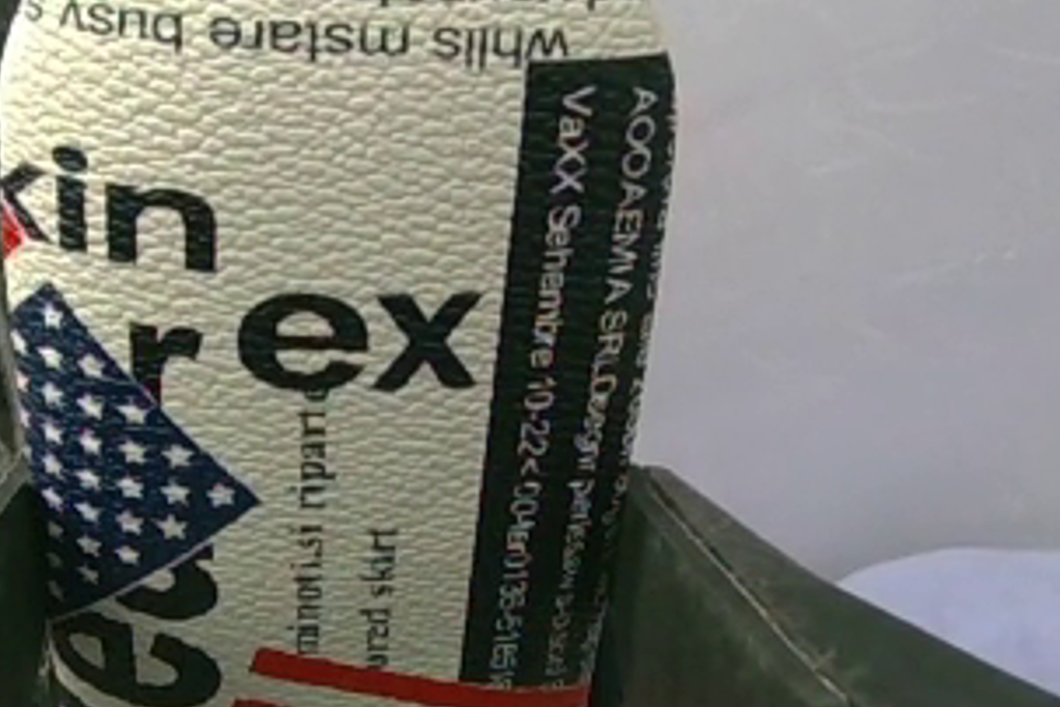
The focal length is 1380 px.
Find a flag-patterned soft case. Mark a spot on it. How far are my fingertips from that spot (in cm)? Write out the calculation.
Where the fingertips would meet: pixel (328, 496), depth ≈ 14.9 cm
Flag-patterned soft case: pixel (334, 106), depth ≈ 11.2 cm
Ahead = object depth − fingertip depth = 11.2 − 14.9 = -3.7 cm
Right of the fingertips ≈ 0.1 cm
Down from the fingertips ≈ -3.6 cm
Distance = √(ahead² + right² + down²) = √((-3.7)² + 0.1² + (-3.6)²) = 5.2 cm
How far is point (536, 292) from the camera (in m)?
0.118
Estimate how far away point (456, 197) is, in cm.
11.4
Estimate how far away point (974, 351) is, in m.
0.733
